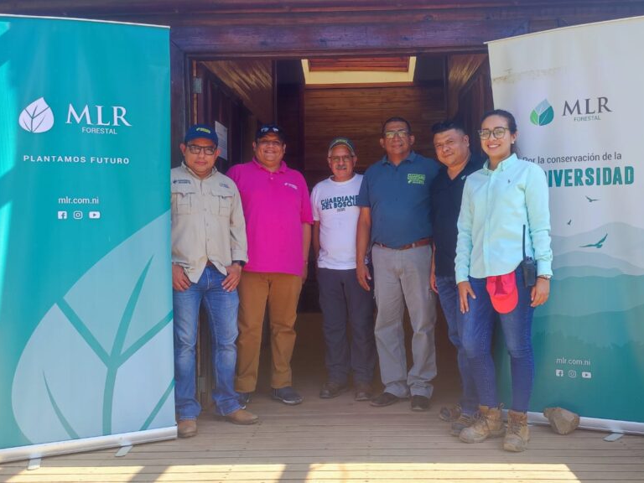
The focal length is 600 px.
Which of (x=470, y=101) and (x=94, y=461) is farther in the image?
(x=470, y=101)

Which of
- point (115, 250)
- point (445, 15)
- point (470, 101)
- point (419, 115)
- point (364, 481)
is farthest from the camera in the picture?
point (419, 115)

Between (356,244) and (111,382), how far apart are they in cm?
167

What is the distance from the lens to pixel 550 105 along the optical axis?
318 cm

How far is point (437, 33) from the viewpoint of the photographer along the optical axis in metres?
3.68

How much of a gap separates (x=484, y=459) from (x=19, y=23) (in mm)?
3065

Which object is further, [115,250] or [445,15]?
[445,15]

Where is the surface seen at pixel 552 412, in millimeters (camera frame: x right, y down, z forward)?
(1233, 919, 3133)

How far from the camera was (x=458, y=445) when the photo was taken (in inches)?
118

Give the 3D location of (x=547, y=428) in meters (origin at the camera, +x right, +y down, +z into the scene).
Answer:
(1.23, 1.02, 3.20)

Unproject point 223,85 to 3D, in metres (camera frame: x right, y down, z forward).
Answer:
(-0.73, -1.16, 4.50)

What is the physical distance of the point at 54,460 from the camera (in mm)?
2984

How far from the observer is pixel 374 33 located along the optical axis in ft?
12.3

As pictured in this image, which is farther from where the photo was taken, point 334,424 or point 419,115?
point 419,115

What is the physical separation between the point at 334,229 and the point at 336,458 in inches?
60.6

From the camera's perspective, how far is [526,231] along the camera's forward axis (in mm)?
2836

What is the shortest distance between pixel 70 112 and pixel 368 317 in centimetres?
219

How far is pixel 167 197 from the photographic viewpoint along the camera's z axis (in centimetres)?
320

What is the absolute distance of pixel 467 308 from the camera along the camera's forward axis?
3.00 meters

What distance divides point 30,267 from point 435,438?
7.23 ft

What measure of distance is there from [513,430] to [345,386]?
1.49 m

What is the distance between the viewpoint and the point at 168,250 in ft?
10.5

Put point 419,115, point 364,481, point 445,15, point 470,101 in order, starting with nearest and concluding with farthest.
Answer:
1. point 364,481
2. point 445,15
3. point 470,101
4. point 419,115
